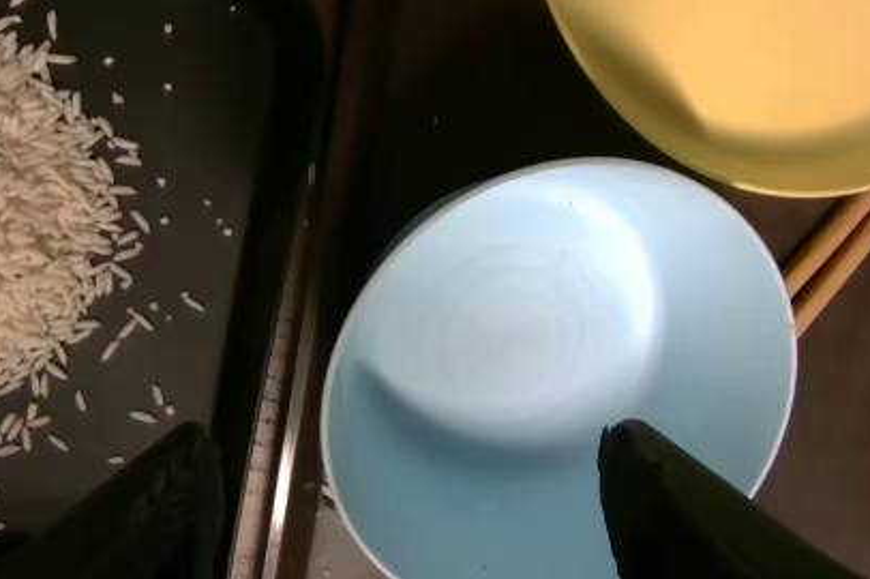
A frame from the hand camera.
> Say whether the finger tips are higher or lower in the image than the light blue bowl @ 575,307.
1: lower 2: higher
1
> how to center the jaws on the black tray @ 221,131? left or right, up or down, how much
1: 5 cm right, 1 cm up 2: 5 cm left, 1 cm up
2
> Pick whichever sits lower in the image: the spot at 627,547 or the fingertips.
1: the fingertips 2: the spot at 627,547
2
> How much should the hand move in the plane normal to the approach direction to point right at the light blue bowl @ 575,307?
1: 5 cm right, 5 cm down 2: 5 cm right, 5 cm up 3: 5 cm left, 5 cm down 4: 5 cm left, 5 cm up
1
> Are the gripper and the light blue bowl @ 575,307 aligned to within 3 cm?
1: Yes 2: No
2
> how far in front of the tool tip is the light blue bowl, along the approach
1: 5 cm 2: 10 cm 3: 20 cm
2
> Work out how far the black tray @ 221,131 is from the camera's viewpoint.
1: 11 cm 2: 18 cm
2
